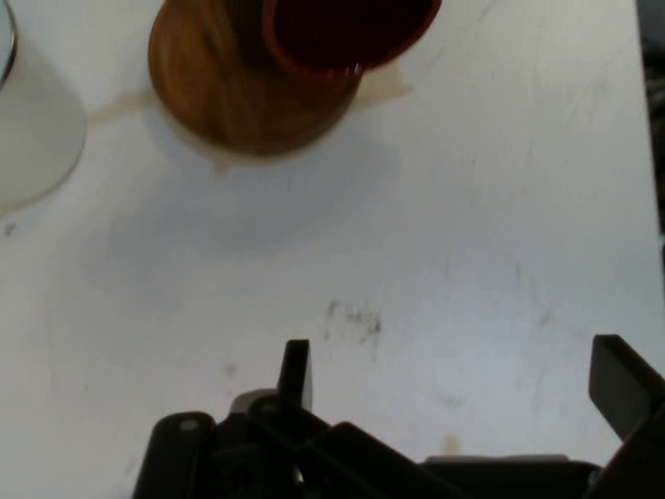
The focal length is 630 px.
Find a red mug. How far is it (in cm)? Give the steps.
Pixel: (322, 38)
Opposite edges: (265, 39), (417, 39)
Apparent size = 417 - 265 = 152 px
Physical size ≈ 8.9 cm
Distance = focal length × physical size / apparent size = 630 × 8.9 / 152 = 36.9 cm
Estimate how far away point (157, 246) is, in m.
0.402
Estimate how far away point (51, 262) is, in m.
0.405
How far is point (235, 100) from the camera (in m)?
0.405
